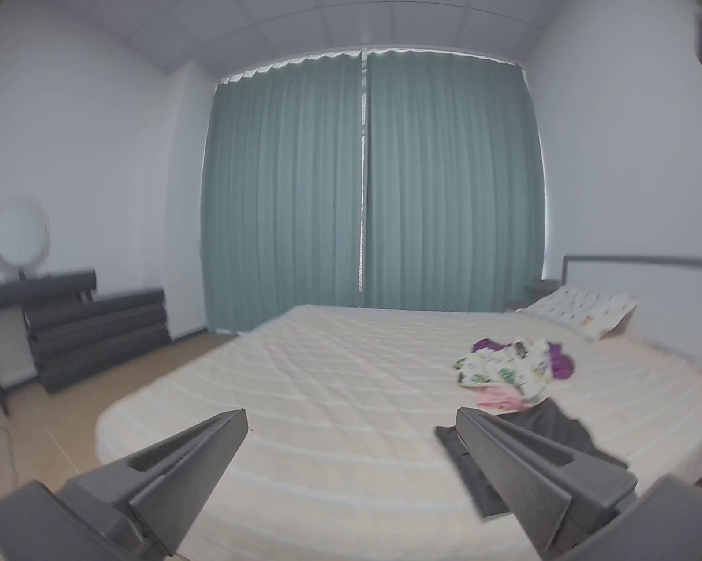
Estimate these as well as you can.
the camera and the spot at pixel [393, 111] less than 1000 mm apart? no
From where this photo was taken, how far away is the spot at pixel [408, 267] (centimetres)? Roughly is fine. 186
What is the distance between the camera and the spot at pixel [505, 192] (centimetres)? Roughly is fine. 170
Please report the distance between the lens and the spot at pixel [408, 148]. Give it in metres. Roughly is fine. 1.79
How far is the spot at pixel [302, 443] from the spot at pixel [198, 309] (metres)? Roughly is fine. 2.27
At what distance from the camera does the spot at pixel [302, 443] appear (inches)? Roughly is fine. 13
